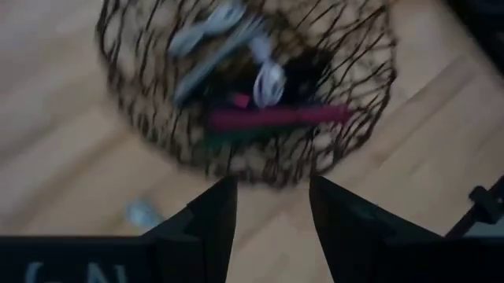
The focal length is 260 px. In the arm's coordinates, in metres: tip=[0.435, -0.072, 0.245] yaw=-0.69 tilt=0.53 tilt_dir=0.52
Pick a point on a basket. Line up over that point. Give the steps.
Basket: at (335, 27)
Going straight down, the gripper lands at: (226, 184)
Error right in the picture ≈ 0.166 m
Error up in the picture ≈ 0.241 m
Picture right, in the arm's axes = (cos(yaw), sin(yaw)) = (cos(-0.69), sin(-0.69)) = (0.771, -0.637)
Picture up, in the arm's axes = (-sin(yaw), cos(yaw)) = (0.637, 0.771)
Move = error right * picture right + error up * picture up = 0.166 * (0.771, -0.637) + 0.241 * (0.637, 0.771) = (0.282, 0.080) m
Target = tip + move = (0.435, -0.072) + (0.282, 0.080) = (0.717, 0.008) m
Distance to move = sqrt(0.282^2 + 0.080^2) = 0.293 m
Lined up before moving (within 0.02 m)? 0.293 >= 0.02, so no
